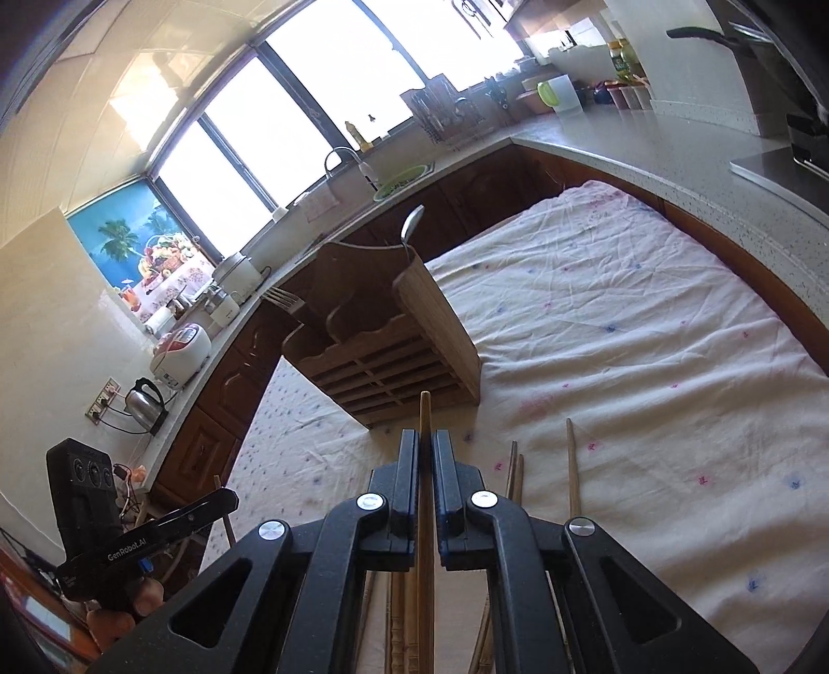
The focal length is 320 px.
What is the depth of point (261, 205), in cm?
187.7
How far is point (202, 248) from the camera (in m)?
1.985
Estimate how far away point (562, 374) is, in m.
0.259
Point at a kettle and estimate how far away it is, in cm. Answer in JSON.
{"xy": [156, 412], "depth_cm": 106.4}
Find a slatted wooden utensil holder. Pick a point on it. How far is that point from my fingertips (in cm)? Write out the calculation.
Where the fingertips would meet: pixel (423, 444), depth ≈ 12.9 cm
Slatted wooden utensil holder: pixel (375, 373), depth ≈ 28.6 cm
Ahead = object depth − fingertip depth = 28.6 − 12.9 = 15.7 cm
Right of the fingertips ≈ -4.2 cm
Down from the fingertips ≈ -2.1 cm
Distance = √(ahead² + right² + down²) = √(15.7² + (-4.2)² + (-2.1)²) = 16.4 cm
